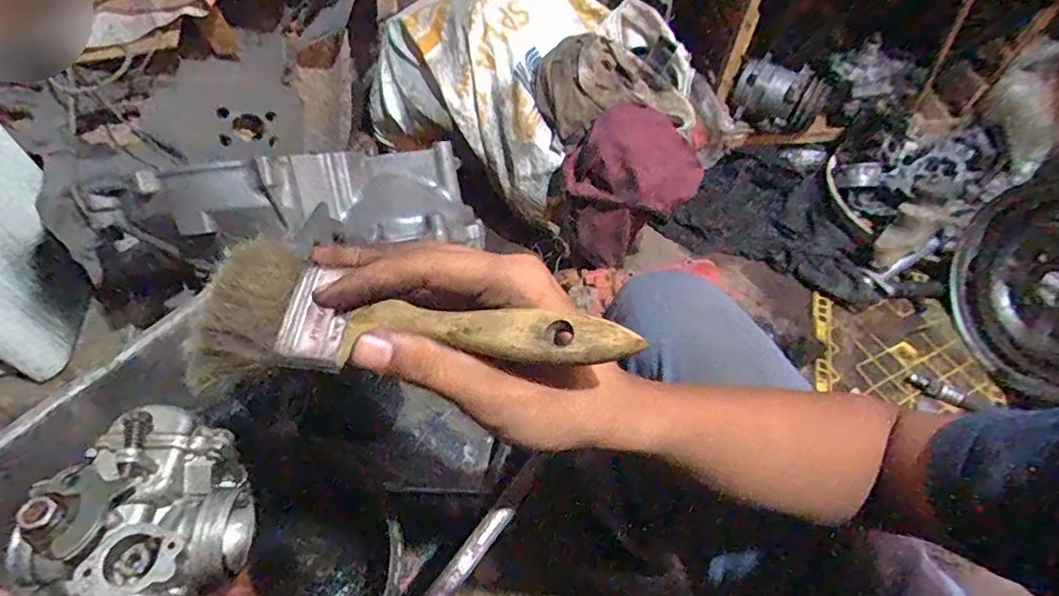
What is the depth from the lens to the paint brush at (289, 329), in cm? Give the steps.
Edges: (183, 378), (640, 338)
True span across the view ≈ 19.2 cm
Span in the image = √((640 − 183)² + (378 − 338)²) = 459 px
Focal length ≈ 550 px
Distance from the camera = focal length × true span / span in the image = 550 × 19.2 / 459 = 23.0 cm
